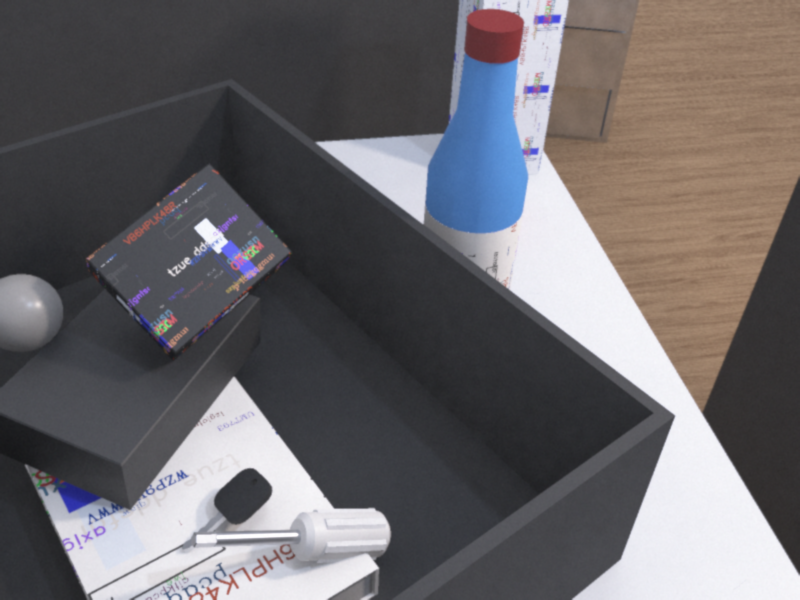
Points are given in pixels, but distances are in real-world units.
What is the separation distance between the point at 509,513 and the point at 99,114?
2.115 ft

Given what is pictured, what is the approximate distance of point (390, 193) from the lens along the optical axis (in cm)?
72.9

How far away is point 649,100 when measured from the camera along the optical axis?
214.7cm

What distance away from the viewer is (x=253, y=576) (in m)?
0.422

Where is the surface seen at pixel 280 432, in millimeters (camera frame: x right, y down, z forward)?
(-73, 81, 524)

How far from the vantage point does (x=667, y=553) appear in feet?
1.553

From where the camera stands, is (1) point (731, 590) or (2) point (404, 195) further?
(2) point (404, 195)

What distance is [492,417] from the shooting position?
50.4cm

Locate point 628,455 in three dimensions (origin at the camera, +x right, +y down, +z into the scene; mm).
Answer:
(101, 69, 378)

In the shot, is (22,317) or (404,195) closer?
(22,317)

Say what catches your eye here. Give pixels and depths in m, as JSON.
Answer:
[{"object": "bottle", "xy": [482, 151], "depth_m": 0.472}, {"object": "box", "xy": [188, 261], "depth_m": 0.461}]

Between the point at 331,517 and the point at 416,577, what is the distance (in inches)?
2.51

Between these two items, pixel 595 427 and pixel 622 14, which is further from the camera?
pixel 622 14

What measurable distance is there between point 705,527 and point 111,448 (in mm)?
330

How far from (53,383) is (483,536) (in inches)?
9.93

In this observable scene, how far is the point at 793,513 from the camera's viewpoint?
1019 millimetres

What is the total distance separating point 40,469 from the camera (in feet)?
1.502

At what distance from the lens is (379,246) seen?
1.740ft
